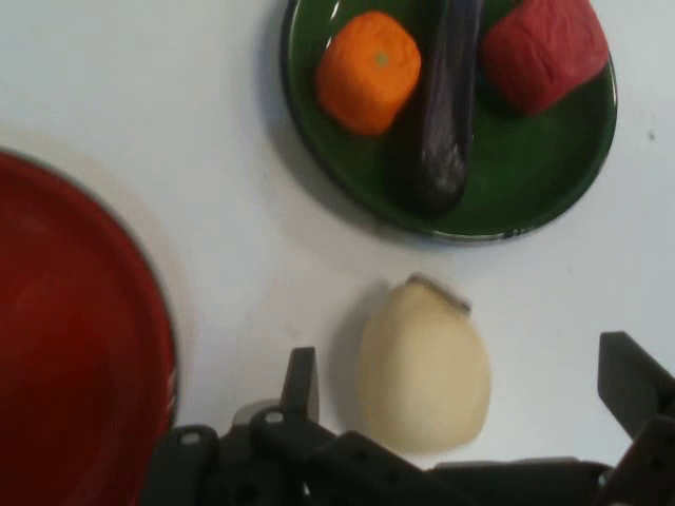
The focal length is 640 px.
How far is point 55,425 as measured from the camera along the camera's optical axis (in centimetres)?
33.2

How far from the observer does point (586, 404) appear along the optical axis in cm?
40.7

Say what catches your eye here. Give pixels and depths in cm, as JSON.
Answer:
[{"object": "yellow pear", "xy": [424, 370], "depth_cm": 32.5}]

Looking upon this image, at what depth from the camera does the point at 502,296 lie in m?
0.41

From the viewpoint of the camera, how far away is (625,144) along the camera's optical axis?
0.46 meters

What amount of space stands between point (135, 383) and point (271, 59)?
21.5cm

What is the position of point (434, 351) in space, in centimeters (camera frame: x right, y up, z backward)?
(4.9, -5.1, -32.9)

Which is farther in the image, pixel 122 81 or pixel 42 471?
pixel 122 81

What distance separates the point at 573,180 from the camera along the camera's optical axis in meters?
0.41

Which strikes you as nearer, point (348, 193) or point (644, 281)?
point (348, 193)

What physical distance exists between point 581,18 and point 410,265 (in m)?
0.18

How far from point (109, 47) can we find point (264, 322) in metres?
0.19

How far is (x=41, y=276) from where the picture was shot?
1.129 feet

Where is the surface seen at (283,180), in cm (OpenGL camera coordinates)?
(-3.4, 4.4, -39.3)

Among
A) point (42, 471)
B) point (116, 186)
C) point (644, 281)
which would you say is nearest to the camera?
point (42, 471)

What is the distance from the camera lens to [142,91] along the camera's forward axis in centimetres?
38.6

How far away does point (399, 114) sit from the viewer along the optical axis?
16.01 inches

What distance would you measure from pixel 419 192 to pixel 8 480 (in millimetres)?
267
